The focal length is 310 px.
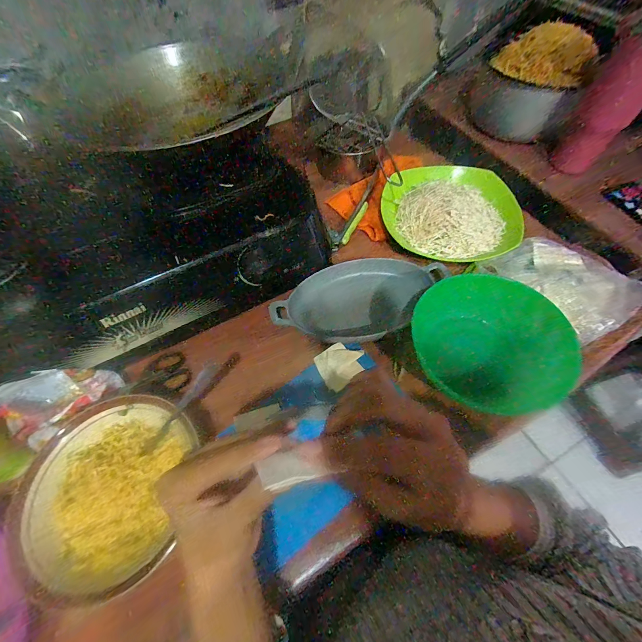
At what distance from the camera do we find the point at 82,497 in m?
0.310

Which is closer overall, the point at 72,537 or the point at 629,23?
the point at 72,537

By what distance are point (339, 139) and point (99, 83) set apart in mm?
377

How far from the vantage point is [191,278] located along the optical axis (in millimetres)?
433

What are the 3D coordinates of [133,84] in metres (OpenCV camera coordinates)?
(-0.281, -0.356, 0.461)

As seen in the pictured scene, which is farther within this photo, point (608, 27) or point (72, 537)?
point (608, 27)

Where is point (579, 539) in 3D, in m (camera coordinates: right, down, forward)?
(0.216, 0.183, 0.256)

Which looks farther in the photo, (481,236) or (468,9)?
(468,9)

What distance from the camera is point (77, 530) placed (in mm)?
300

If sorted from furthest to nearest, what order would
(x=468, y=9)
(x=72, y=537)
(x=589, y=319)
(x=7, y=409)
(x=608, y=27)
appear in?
(x=468, y=9) → (x=608, y=27) → (x=589, y=319) → (x=7, y=409) → (x=72, y=537)

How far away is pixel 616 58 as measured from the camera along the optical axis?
0.516 meters

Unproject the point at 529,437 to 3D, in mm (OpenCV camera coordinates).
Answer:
(374, 209, 550)

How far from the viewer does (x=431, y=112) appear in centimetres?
79.8

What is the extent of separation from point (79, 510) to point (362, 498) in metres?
0.283

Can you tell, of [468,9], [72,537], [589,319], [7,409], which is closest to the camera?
[72,537]

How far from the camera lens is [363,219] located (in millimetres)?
534

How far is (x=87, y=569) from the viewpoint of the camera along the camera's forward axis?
0.285 m

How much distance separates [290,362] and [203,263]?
7.39 inches

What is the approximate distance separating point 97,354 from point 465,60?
3.161ft

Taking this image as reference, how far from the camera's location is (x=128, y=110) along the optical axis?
464 millimetres

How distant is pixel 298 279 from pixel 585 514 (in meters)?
0.412

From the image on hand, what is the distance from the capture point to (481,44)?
0.708 meters

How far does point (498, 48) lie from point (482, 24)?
10.5 centimetres
